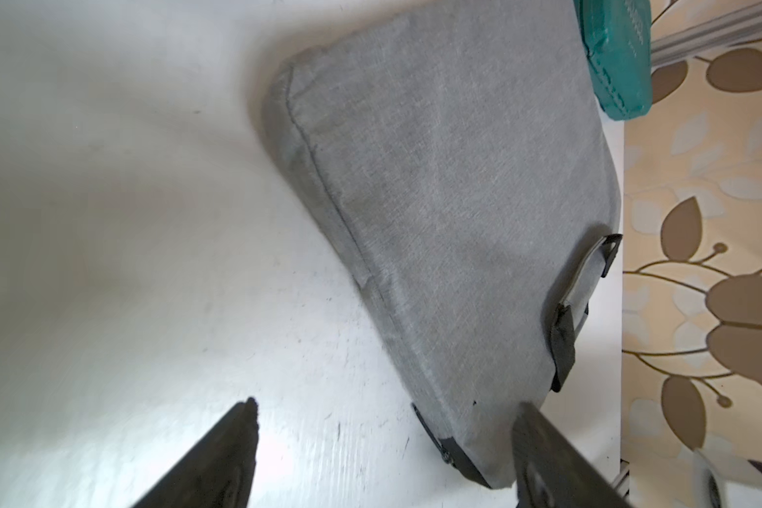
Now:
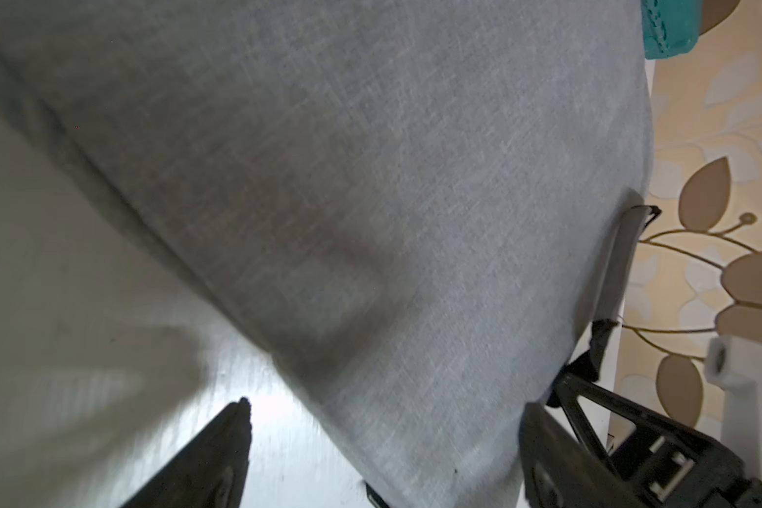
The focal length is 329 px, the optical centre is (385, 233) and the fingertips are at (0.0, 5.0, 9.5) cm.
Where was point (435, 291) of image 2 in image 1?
[455, 263]
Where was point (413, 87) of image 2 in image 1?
[440, 143]
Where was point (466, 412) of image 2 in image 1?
[479, 360]
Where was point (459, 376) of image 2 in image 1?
[472, 329]
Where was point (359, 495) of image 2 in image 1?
[408, 416]
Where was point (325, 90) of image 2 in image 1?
[399, 145]
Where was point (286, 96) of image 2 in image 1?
[382, 152]
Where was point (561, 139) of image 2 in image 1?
[532, 178]
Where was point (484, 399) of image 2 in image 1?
[492, 355]
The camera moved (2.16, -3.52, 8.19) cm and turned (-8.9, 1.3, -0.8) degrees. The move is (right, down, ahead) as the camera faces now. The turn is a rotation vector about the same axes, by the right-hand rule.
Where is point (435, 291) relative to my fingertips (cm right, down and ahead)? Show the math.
In image 1: (455, 263)
Lens distortion: small
Without the rotation = (455, 263) rotated by (8.9, -1.3, 0.8) degrees = (447, 213)
Disparity in y = 213 − 291 = -78 px
Pixels from centre = 213 − 233 = -20 px
Depth = (focal length × move down − pixels from centre × move ahead) / disparity = (329 × (-3.52) − (-20) × 8.19) / (-78) = (-1158.08 − (-163.8)) / (-78) = -994.28 / (-78) = 12.7 cm
Right of the camera ≈ 2.0 cm
Down from the camera ≈ 2.1 cm
From the fingertips = (right, down, depth) − fingertips = (2.0, 2.1, 12.7) − (0.0, 5.0, 9.5) = (2.0, -2.9, 3.2) cm
Between the fingers? no
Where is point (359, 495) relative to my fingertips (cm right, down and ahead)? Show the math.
In image 1: (408, 416)
Lens distortion: small
Without the rotation = (408, 416) rotated by (8.9, -1.3, 0.8) degrees = (397, 354)
Disparity in y = 354 − 495 = -141 px
Pixels from centre = 354 − 233 = 121 px
Depth = (focal length × move down − pixels from centre × move ahead) / disparity = (329 × (-3.52) − 121 × 8.19) / (-141) = (-1158.08 − 990.99) / (-141) = -2149.07 / (-141) = 15.2 cm
Right of the camera ≈ -1.2 cm
Down from the camera ≈ 11.3 cm
From the fingertips = (right, down, depth) − fingertips = (-1.2, 11.3, 15.2) − (0.0, 5.0, 9.5) = (-1.2, 6.3, 5.7) cm
Between the fingers? no
